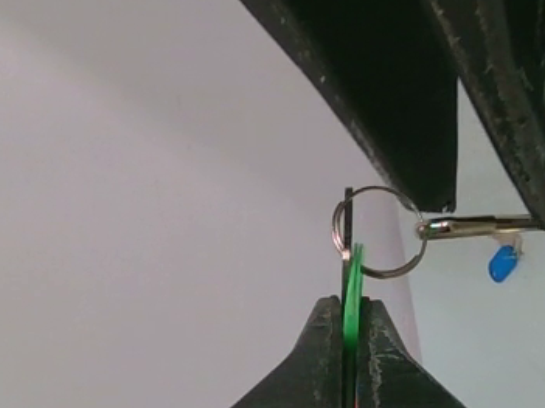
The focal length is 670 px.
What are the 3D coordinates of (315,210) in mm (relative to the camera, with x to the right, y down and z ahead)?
(50, 7, 746)

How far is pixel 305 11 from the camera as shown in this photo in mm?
129

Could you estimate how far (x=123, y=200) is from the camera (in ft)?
2.234

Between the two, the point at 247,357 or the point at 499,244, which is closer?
the point at 499,244

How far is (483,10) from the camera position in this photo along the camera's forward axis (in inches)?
3.76

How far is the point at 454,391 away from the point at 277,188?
11.78 inches

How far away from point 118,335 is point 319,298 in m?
0.214

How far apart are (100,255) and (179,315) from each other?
9.8 centimetres

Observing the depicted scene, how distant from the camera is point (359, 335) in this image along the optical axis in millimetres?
114

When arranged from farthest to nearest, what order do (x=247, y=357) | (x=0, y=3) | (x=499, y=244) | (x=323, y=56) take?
(x=247, y=357) → (x=0, y=3) → (x=499, y=244) → (x=323, y=56)

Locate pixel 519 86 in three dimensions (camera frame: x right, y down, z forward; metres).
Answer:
(0.039, -0.019, 0.103)

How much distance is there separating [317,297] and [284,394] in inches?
26.07

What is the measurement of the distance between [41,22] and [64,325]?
0.286 meters

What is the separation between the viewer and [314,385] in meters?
0.093

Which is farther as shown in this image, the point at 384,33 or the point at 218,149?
the point at 218,149

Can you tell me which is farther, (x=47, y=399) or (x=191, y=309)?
(x=191, y=309)

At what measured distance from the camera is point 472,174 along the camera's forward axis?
2.053 feet

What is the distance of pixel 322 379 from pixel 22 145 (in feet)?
2.005

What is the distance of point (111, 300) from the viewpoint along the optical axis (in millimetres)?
674

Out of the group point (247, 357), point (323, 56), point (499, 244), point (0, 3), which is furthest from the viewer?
point (247, 357)

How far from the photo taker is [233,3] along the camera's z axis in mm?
723

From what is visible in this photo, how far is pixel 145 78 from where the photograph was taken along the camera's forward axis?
2.269 ft

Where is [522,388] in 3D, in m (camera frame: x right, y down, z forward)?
(0.238, 0.176, 0.605)
